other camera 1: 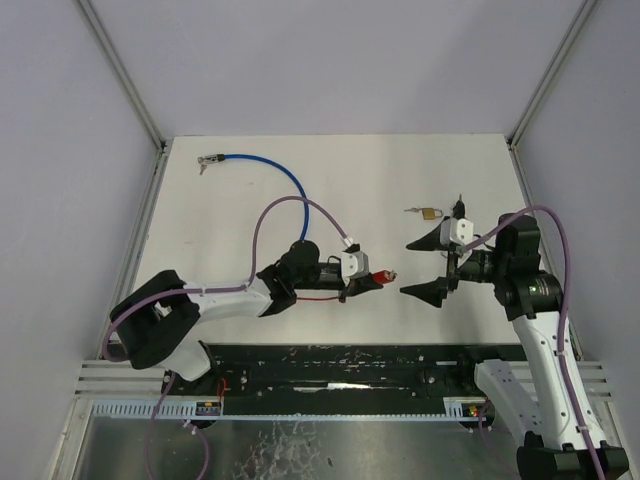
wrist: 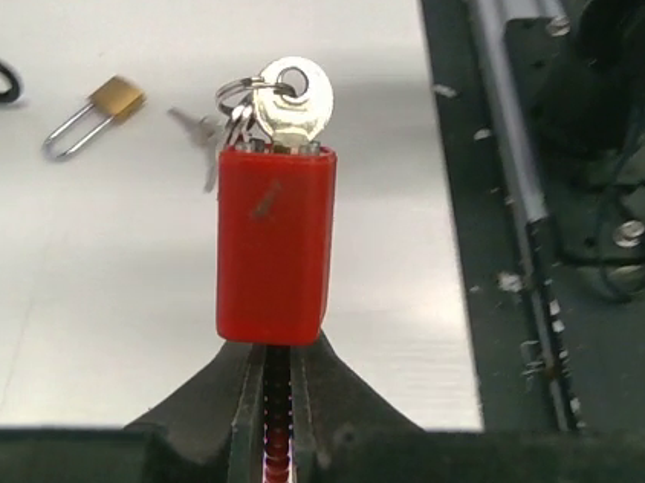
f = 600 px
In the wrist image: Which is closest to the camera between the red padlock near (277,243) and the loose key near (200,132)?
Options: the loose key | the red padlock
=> the red padlock
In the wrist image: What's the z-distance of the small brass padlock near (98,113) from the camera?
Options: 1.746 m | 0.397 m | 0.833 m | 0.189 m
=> 0.397 m
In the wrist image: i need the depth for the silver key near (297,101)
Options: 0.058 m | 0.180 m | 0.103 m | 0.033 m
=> 0.103 m
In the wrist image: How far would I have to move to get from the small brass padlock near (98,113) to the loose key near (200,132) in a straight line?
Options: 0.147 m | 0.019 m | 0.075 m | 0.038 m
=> 0.075 m
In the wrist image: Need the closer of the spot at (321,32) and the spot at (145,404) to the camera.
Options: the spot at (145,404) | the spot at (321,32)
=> the spot at (145,404)
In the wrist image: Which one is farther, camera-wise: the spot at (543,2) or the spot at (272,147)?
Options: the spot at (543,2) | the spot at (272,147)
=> the spot at (543,2)
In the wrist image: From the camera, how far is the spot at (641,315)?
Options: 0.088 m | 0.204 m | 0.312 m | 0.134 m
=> 0.312 m
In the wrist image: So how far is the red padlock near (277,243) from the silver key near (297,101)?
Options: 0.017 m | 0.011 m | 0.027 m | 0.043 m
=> 0.027 m
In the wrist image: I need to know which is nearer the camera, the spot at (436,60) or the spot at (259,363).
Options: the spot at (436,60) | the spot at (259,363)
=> the spot at (259,363)
